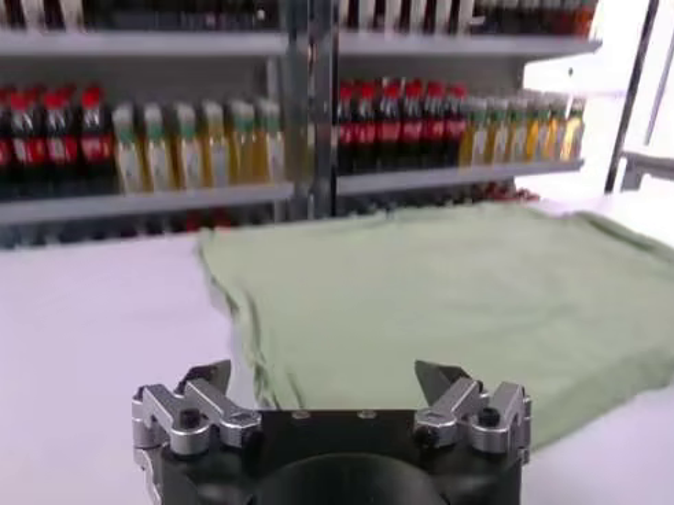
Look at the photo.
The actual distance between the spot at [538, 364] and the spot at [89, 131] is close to 76 centimeters.
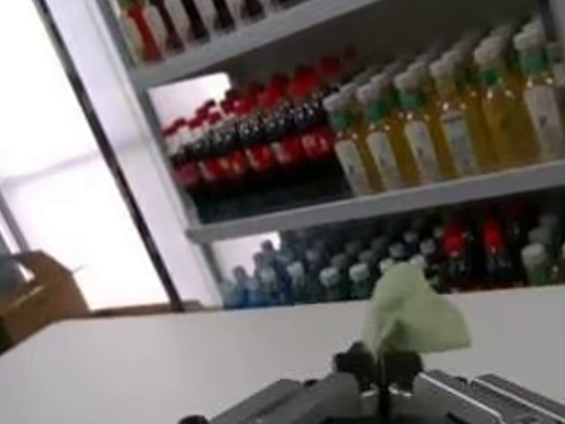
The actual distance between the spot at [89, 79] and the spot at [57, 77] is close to 24 centimeters.
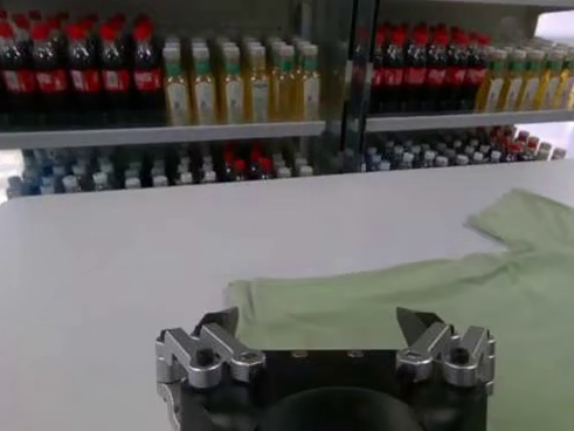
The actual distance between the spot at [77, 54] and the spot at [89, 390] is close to 88 centimeters.
